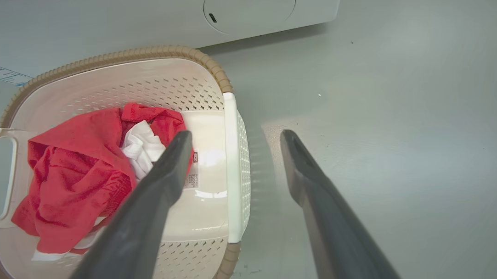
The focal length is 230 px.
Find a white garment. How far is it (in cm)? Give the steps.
Position in the image: (143, 148)
Edges: (129, 159), (157, 136)
Size in pixels = √((157 - 129)² + (159 - 136)²) = 36 px
Actual size ≈ 4.4 cm
Distance = focal length × actual size / size in pixels = 230 × 4.4 / 36 = 28.1 cm
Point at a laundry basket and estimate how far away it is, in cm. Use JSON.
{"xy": [163, 76], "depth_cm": 25.8}
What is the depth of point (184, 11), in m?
0.28
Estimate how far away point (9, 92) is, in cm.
50.2
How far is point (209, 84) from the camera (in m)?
0.25
